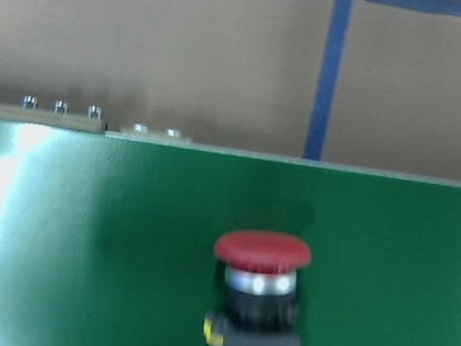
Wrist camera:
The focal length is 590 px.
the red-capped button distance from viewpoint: 25.2 centimetres.
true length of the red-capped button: 4.2 centimetres.
